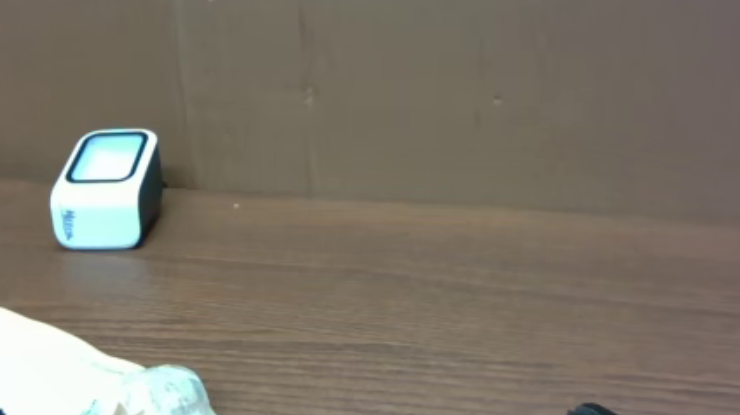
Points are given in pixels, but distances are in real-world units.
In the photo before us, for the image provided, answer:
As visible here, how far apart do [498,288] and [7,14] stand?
2.106ft

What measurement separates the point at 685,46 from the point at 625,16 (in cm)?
5.8

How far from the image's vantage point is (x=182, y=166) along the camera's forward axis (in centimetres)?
67.7

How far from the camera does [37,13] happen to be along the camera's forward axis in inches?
24.83

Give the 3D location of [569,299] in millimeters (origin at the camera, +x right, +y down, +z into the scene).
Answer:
(155, 73, 469)

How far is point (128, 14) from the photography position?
2.002 feet

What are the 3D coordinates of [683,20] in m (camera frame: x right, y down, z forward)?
(0.269, -0.163, 0.534)

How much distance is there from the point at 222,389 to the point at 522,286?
0.26 metres

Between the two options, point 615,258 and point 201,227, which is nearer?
point 615,258

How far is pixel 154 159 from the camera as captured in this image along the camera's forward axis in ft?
1.88

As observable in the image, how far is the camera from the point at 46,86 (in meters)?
0.67

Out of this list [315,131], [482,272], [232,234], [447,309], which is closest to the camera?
[447,309]

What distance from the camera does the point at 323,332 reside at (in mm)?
422

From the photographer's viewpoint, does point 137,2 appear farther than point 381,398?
Yes

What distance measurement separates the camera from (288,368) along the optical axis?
38.1 centimetres

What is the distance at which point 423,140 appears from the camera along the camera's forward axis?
0.61 m

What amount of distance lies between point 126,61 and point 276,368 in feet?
1.44

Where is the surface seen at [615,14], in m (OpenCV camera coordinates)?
(0.216, -0.172, 0.541)

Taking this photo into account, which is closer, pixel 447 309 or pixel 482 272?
pixel 447 309

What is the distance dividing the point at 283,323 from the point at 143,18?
397 millimetres

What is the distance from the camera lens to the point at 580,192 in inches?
24.08

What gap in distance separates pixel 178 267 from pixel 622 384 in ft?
1.19

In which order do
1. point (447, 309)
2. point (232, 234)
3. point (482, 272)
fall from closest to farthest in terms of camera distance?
point (447, 309) < point (482, 272) < point (232, 234)
